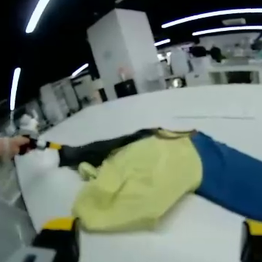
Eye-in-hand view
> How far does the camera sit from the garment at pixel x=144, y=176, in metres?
0.307 metres
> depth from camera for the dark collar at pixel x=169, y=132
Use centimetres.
45.7 centimetres
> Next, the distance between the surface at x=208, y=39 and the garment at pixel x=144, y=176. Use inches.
271.5 inches
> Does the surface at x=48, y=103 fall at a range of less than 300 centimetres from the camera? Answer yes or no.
No
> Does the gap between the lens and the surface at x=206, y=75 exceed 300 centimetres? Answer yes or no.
No
